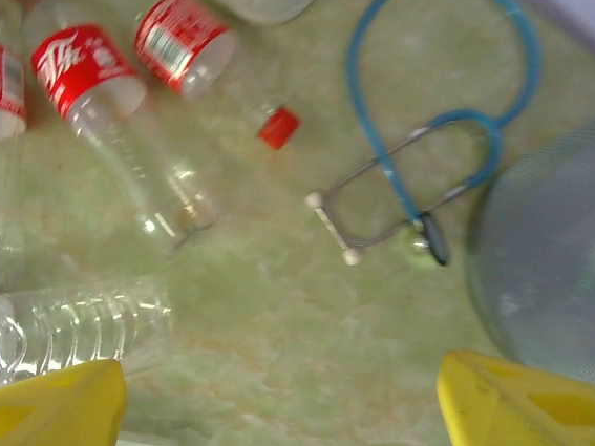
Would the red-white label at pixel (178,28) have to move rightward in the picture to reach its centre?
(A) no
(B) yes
(B) yes
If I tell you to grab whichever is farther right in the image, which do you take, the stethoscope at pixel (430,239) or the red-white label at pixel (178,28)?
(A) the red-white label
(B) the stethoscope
(B) the stethoscope
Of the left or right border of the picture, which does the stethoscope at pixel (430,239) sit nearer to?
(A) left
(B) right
(B) right
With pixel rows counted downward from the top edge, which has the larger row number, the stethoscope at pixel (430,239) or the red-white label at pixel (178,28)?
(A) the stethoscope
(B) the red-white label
(A) the stethoscope
